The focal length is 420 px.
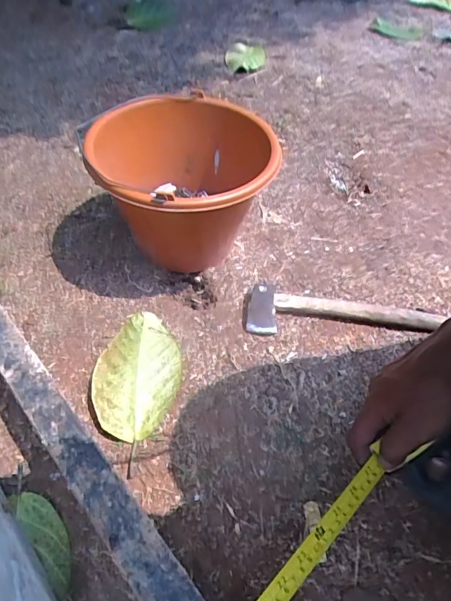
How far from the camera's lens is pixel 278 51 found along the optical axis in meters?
1.227

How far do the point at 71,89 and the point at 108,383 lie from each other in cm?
82.7

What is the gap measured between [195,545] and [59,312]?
13.59 inches

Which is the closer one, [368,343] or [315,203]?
[368,343]

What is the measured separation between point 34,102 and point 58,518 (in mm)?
887

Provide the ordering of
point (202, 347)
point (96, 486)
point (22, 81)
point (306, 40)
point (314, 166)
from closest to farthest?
point (96, 486) < point (202, 347) < point (314, 166) < point (22, 81) < point (306, 40)

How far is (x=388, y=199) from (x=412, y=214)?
5.4 cm

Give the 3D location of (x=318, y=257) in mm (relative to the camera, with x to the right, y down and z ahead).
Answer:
(146, -68, 666)

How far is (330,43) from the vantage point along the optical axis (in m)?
1.275

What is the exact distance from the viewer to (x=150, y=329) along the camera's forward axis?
55.2 centimetres

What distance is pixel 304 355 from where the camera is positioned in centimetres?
54.6

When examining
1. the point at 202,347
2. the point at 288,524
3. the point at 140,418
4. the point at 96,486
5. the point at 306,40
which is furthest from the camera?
the point at 306,40

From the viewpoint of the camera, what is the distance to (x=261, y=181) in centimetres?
51.1

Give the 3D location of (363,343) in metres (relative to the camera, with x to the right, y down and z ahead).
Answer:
(0.183, 0.057, 0.563)

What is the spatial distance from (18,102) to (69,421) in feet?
2.726

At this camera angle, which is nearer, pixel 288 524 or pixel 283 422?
pixel 288 524

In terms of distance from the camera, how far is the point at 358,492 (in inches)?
14.99

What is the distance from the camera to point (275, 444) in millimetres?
468

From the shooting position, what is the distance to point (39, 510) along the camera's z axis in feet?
1.373

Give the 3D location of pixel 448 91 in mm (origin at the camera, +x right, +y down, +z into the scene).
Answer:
(554, -519, 1051)

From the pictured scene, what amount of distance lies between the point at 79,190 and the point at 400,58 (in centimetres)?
100.5

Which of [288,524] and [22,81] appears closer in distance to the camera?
[288,524]

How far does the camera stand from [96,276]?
2.034ft
